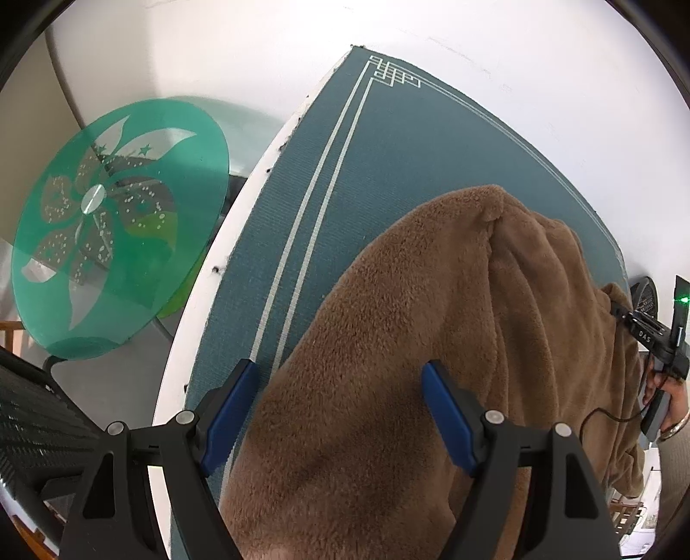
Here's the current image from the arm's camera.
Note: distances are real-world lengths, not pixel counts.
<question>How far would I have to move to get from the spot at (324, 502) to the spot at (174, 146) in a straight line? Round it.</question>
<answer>43 cm</answer>
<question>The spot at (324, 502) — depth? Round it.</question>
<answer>That's 8 cm.</answer>
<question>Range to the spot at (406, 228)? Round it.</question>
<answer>That's 12 cm.</answer>
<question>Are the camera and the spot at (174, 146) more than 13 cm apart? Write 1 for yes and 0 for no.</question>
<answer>1</answer>
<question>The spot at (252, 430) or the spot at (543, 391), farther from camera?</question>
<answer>The spot at (543, 391) is further.</answer>
